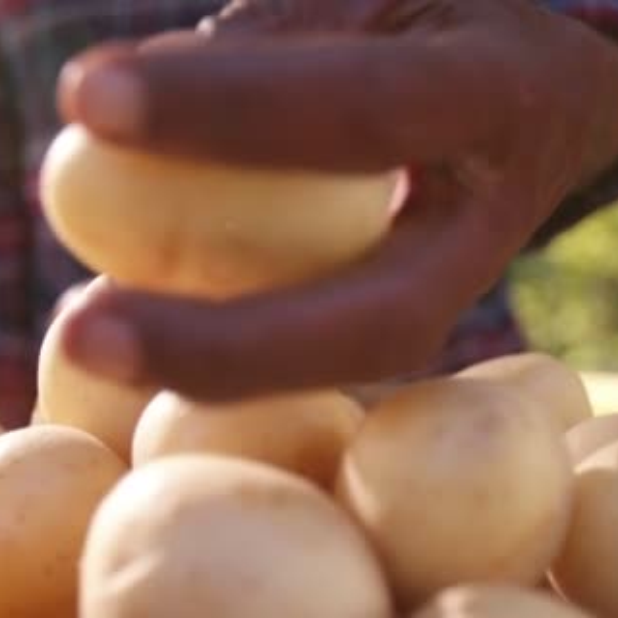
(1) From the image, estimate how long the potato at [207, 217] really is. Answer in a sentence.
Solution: I'd put the potato at [207, 217] at 76 mm.
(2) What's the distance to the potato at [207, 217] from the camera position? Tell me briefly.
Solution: About 450 mm from the camera.
